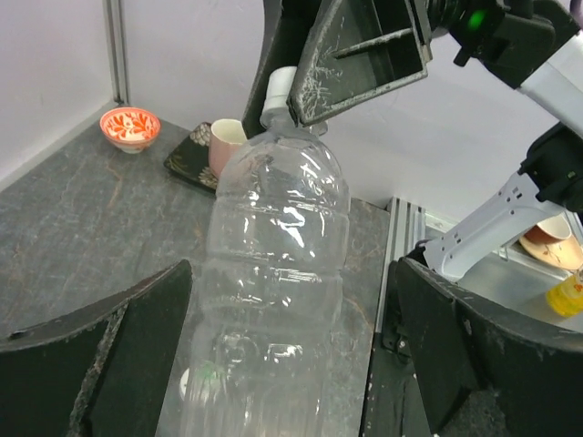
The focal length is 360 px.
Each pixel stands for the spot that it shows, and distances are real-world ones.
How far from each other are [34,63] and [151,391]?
0.749 meters

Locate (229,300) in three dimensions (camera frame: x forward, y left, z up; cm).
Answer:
(13.7, 2.6, -3.1)

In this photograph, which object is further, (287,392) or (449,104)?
(449,104)

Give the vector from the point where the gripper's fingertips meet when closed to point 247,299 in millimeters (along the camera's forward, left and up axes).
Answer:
(-12, 17, -12)

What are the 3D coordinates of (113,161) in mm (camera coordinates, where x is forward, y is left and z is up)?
(729, 378, 120)

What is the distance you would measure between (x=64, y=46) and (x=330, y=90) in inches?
29.42

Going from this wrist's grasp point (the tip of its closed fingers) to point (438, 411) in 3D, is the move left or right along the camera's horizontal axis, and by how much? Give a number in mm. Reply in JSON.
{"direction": "right", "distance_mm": 44}

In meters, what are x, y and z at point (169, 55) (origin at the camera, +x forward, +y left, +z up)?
(0.794, 0.285, 0.368)

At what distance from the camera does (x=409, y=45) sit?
0.579 feet

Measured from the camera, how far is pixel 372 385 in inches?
22.47

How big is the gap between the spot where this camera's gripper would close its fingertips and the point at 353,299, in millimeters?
550

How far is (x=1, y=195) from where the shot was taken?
2.008 feet

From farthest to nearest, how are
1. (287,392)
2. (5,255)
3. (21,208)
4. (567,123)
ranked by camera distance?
(21,208) > (5,255) > (567,123) > (287,392)

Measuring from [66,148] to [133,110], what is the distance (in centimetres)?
15.5

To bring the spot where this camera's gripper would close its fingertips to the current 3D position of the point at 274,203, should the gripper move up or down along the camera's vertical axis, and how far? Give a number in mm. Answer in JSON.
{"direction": "up", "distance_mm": 25}

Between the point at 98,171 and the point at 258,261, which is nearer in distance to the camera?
the point at 258,261

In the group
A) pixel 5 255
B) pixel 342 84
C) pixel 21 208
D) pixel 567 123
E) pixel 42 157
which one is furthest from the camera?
pixel 42 157

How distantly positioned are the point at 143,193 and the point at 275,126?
611 mm

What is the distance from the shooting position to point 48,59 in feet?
2.142

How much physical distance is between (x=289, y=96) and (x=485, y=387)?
0.121 m

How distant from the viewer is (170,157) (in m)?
0.747

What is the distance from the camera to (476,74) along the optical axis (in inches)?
26.09

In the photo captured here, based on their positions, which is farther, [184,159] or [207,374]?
[184,159]

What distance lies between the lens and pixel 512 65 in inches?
10.61

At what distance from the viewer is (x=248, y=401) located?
0.134 meters

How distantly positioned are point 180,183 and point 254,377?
26.09 inches

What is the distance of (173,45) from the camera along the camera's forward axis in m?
0.774
